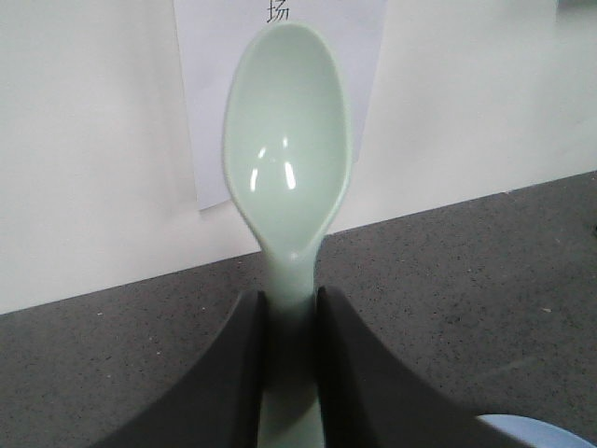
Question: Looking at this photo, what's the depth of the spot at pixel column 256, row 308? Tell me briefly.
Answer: Somewhere near 0.104 m.

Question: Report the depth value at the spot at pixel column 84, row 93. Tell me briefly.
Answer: 0.400 m.

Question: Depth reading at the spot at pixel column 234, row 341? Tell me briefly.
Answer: 0.090 m from the camera.

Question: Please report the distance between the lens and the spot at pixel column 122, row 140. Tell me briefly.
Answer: Roughly 0.437 m.

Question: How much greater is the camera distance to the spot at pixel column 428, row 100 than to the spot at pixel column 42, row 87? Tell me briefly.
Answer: Around 0.142 m deeper.

